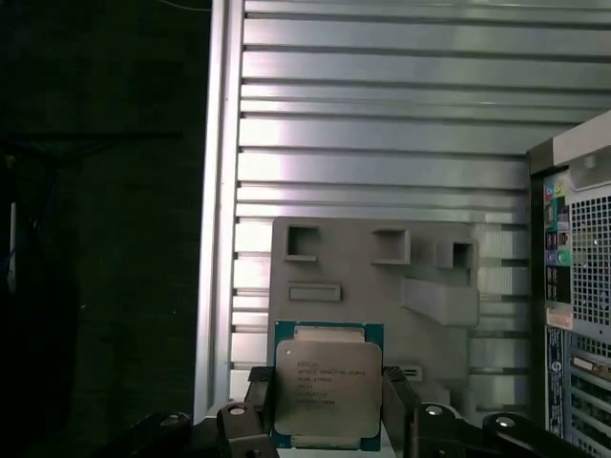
Euclidean the surface at (163, 336)–the grey fixture at pixel (382, 286) (cm) = 102
foreground pick, the grey fixture at pixel (382, 286) vs the cpu at pixel (327, 382) = cpu
the surface at (143, 65) depth value (cm) = 128
